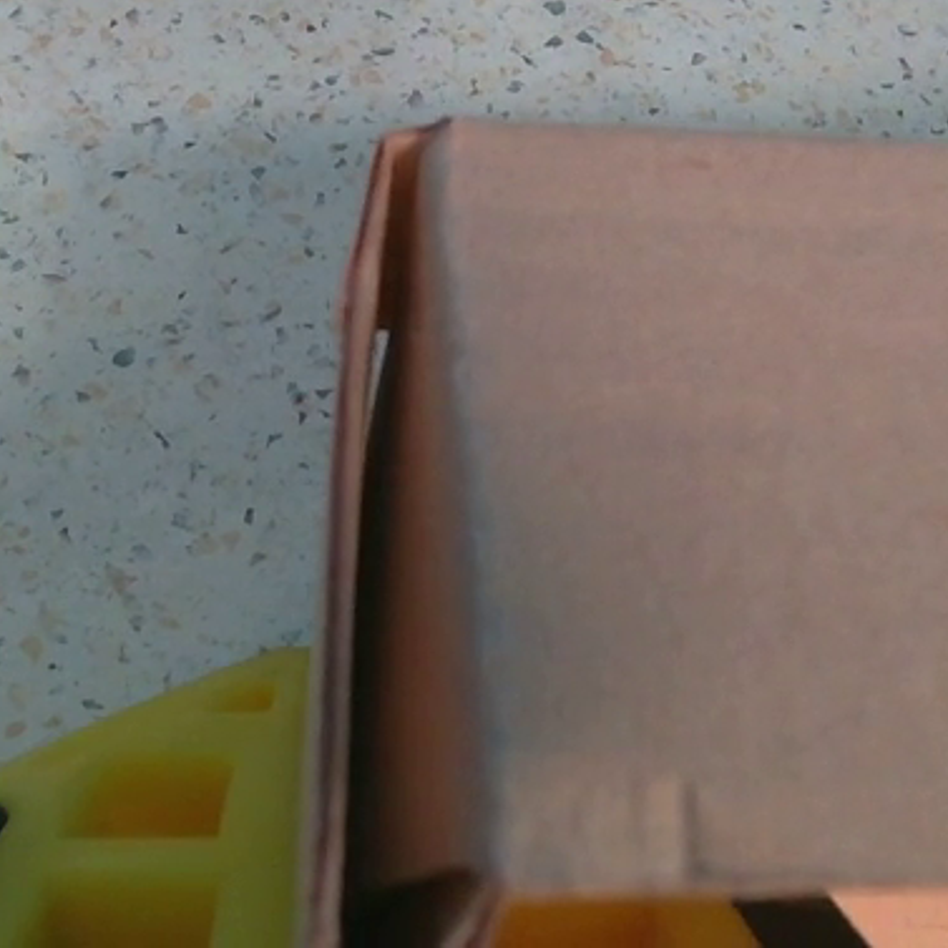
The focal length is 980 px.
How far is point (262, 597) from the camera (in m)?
0.139
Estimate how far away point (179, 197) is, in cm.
16.5
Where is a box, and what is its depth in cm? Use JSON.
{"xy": [727, 584], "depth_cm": 4.3}
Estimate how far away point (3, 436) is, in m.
0.145
